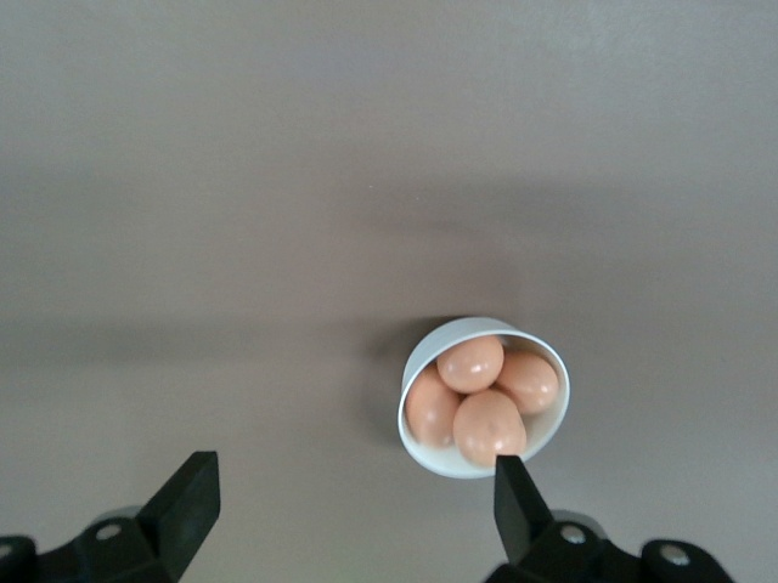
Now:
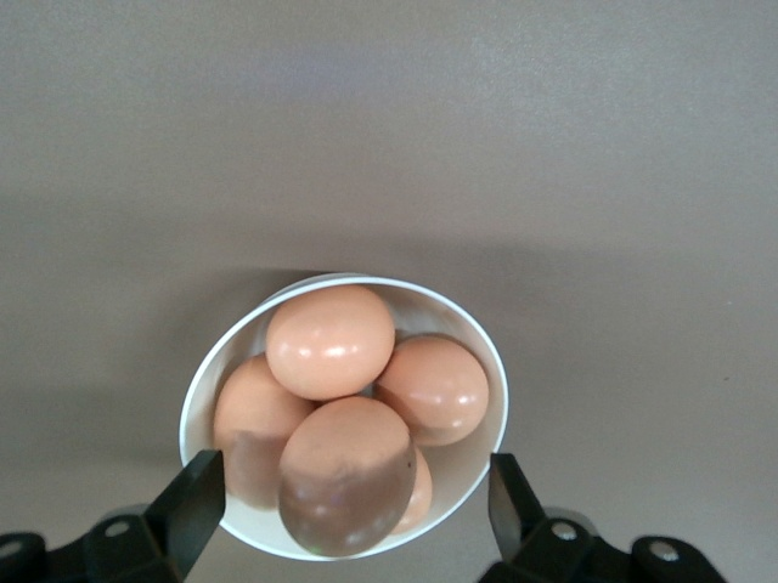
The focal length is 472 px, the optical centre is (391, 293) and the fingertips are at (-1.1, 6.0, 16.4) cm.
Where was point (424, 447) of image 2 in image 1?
[523, 414]
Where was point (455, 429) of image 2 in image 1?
[540, 405]
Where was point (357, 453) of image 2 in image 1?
[494, 420]
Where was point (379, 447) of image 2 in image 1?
[504, 416]
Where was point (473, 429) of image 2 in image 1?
[550, 404]
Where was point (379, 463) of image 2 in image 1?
[507, 424]
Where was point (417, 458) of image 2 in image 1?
[519, 420]
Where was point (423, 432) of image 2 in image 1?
[523, 406]
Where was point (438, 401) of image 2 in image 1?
[530, 390]
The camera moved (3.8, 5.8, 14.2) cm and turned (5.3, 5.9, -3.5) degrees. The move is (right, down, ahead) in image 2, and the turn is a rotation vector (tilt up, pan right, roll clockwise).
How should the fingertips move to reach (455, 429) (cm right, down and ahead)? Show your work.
In image 1: (540, 405)
Lens distortion: small
With the camera's turn undone = (540, 405) rotated by (-5.3, -5.9, 3.5) degrees = (483, 456)
Shift in x = 483 - 455 = 28 px
Pixels from centre = 483 - 391 = 92 px
Depth = (focal length * move right - pixels from centre * move ahead) / shift = (472 * 3.8 - 92 * 14.2) / 28 = (1793.6 - 1306.4) / 28 = 487.2 / 28 = 17.4 cm
Right of the camera = (x - centre x) * depth / focal length = (455 - 391) * 17.4 / 472 = 2.4 cm
Down from the camera = (y - centre y) * depth / focal length = (429 - 293) * 17.4 / 472 = 5.0 cm
Offset = (right, down, depth) - fingertips = (2.4, 5.0, 17.4) - (-1.1, 6.0, 16.4) = (3.5, -1.0, 1.0) cm
Between the fingers? maybe
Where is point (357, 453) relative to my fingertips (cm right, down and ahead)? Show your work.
In image 1: (494, 420)
Lens distortion: small
With the camera's turn undone = (494, 420) rotated by (-5.3, -5.9, 3.5) degrees = (437, 470)
Shift in x = 437 - 357 = 80 px
Pixels from centre = 437 - 391 = 46 px
Depth = (focal length * move right - pixels from centre * move ahead) / shift = (472 * 3.8 - 46 * 14.2) / 80 = (1793.6 - 653.2) / 80 = 1140.4 / 80 = 14.3 cm
Right of the camera = (x - centre x) * depth / focal length = (357 - 391) * 14.3 / 472 = -1.0 cm
Down from the camera = (y - centre y) * depth / focal length = (453 - 293) * 14.3 / 472 = 4.8 cm
Offset = (right, down, depth) - fingertips = (-1.0, 4.8, 14.3) - (-1.1, 6.0, 16.4) = (0.1, -1.2, -2.1) cm
Between the fingers? maybe
